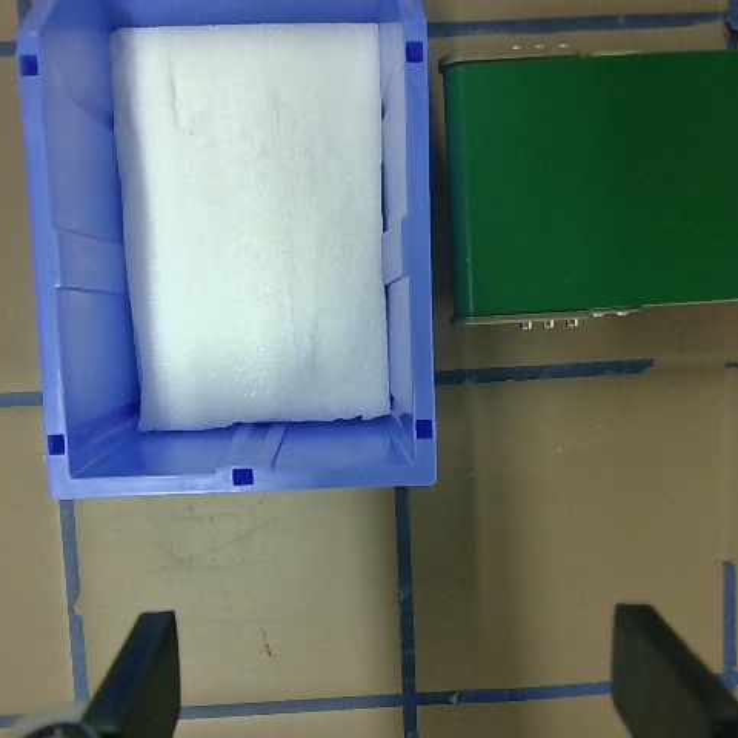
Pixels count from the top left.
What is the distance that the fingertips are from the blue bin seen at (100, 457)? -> 11.3 in
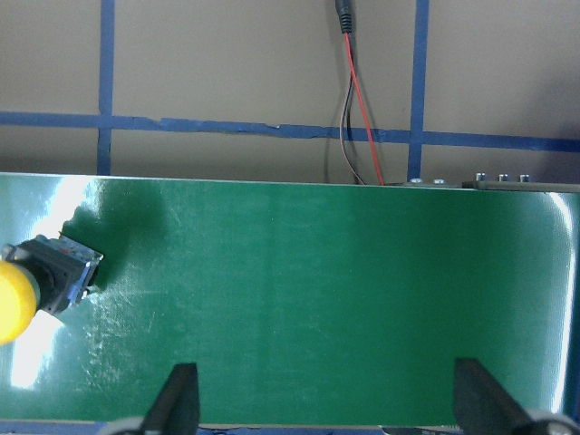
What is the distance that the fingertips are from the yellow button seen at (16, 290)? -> 5.7 in
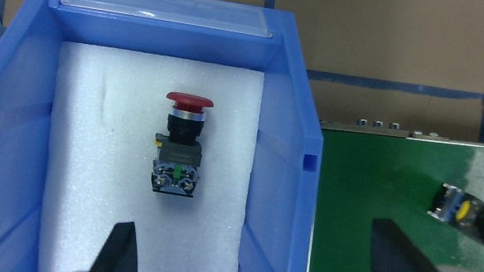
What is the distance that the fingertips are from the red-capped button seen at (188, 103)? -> 5.8 in
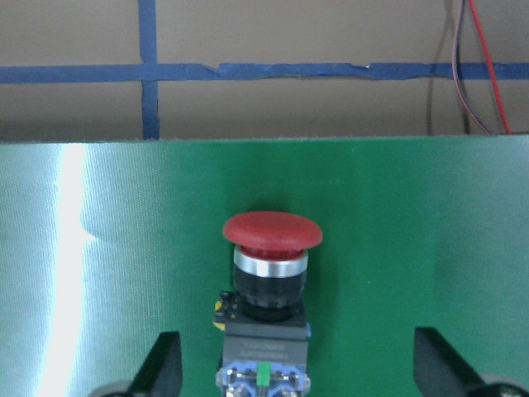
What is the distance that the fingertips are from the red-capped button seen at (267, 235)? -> 1.8 in
